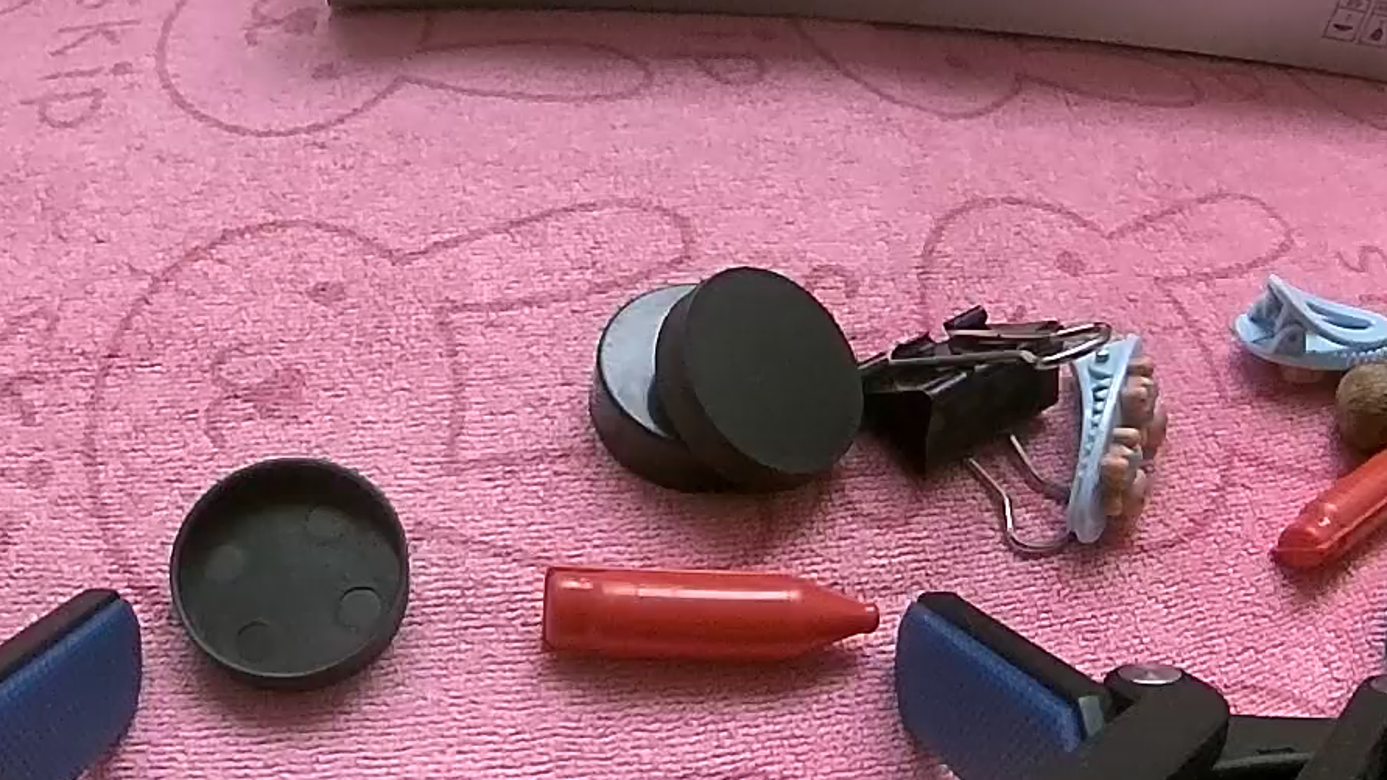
If a cloth is pulled across the picture starting from the left edge, which gets covered first: the upturned black cap near (288, 570) or the black binder clip? Format: JSON
Answer:
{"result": "the upturned black cap"}
If a banner gradually covered the image from the bottom up, which of the black binder clip or the upturned black cap near (288, 570) would be hidden first? Format: JSON
Answer:
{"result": "the upturned black cap"}
Would a coin placed midway between the black binder clip and the upturned black cap near (288, 570) be on the right of the upturned black cap near (288, 570) in the photo? Format: JSON
Answer:
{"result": "yes"}
